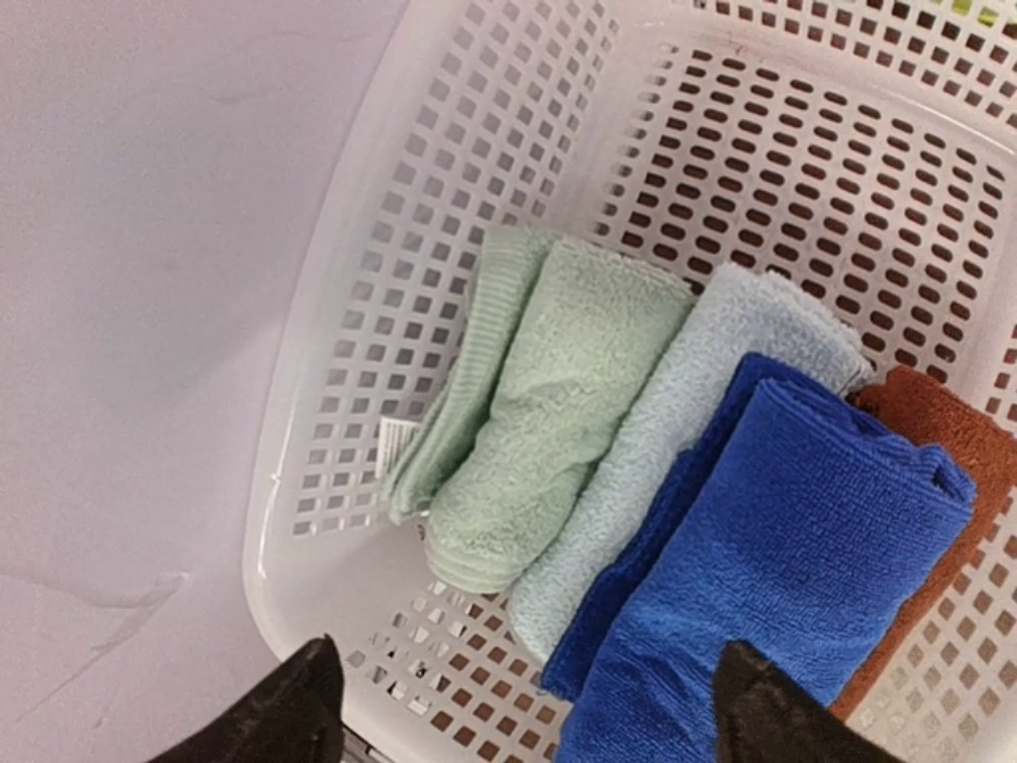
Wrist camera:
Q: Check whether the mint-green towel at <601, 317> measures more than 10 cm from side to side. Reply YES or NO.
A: NO.
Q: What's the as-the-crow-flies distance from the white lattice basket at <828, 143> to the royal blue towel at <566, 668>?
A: About 23.4 cm.
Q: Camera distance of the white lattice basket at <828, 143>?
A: About 18.2 cm.
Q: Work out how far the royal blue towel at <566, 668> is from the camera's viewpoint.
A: About 18.0 cm.
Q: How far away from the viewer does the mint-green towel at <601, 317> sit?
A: About 17.0 cm.
